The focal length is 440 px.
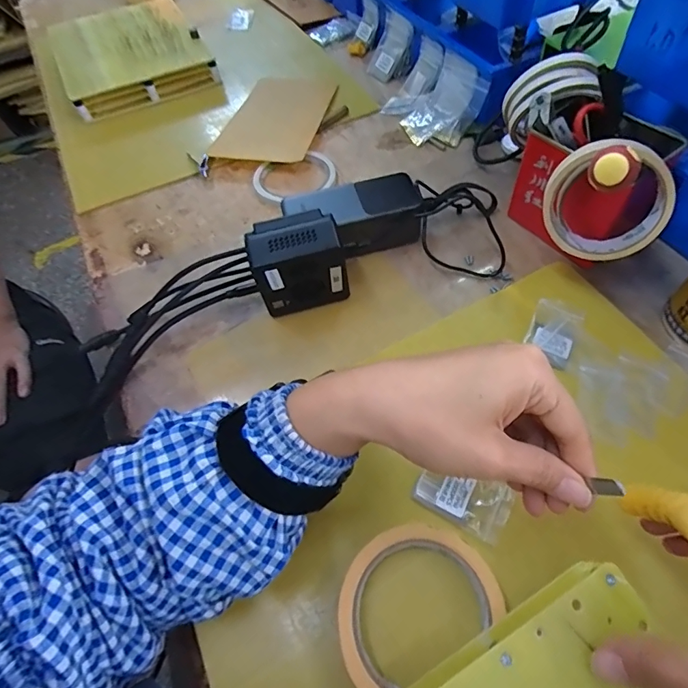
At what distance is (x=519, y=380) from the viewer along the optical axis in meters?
0.193

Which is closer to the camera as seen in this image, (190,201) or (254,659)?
(254,659)

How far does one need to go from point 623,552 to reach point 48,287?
1.665m

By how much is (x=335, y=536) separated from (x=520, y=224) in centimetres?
34.2

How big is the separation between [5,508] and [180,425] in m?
0.112

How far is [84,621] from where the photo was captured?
0.236 metres

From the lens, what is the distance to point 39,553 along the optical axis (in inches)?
9.19

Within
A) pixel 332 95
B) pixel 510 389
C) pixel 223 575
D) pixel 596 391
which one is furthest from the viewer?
pixel 332 95

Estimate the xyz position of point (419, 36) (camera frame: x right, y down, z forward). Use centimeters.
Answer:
(10.1, -41.0, 56.0)

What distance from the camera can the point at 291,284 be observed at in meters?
0.373

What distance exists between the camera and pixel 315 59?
0.651 meters

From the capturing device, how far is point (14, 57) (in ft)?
5.685

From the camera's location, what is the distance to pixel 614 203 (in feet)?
1.124

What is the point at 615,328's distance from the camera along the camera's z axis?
1.184 ft

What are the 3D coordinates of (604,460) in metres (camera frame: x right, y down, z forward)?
(0.188, 0.083, 0.310)

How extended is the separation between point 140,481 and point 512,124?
427mm

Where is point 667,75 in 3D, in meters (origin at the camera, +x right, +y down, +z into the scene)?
(0.275, -0.228, 0.345)

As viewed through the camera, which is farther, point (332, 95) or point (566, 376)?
point (332, 95)

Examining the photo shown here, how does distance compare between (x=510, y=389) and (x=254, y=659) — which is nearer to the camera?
(x=510, y=389)

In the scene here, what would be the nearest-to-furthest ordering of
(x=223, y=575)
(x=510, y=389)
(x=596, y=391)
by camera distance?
(x=510, y=389) < (x=223, y=575) < (x=596, y=391)

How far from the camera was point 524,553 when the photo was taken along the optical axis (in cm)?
29.0

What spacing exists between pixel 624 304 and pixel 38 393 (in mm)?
672

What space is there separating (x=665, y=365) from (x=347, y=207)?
0.976ft
